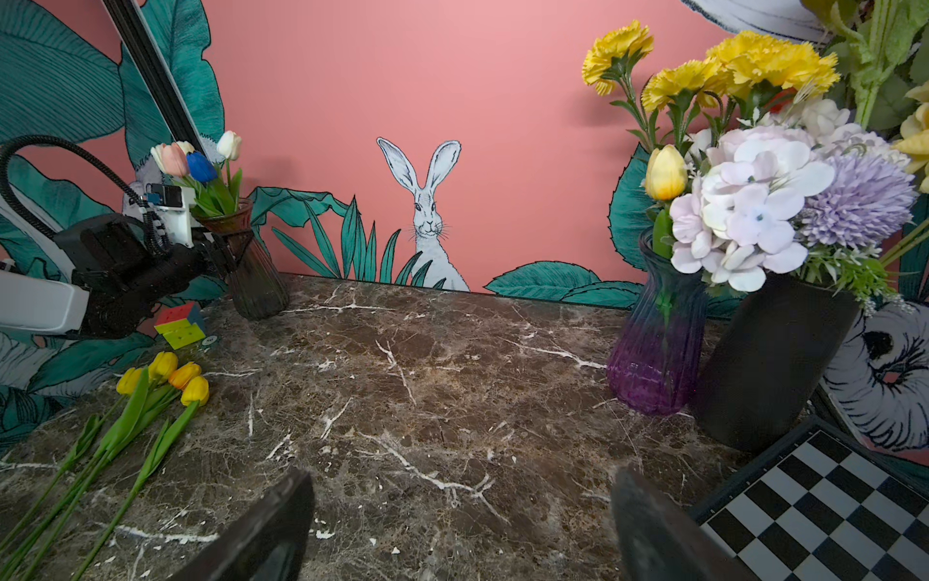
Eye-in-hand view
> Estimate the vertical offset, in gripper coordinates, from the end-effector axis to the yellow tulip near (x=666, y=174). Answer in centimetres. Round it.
It's 5 centimetres up.
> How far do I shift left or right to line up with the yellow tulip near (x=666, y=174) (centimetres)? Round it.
Close to 18 centimetres to the right.
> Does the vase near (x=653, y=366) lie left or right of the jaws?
Pretty sure it's right.
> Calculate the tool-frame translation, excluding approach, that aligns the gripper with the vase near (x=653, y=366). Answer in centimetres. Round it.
The gripper should go 24 centimetres to the right and 17 centimetres down.
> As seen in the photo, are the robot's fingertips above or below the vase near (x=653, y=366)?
In the photo, the robot's fingertips are below the vase near (x=653, y=366).
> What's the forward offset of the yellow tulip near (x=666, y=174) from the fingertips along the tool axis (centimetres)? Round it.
25 centimetres from the fingertips.
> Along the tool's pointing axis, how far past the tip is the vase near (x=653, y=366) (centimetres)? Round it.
About 27 centimetres along the axis.
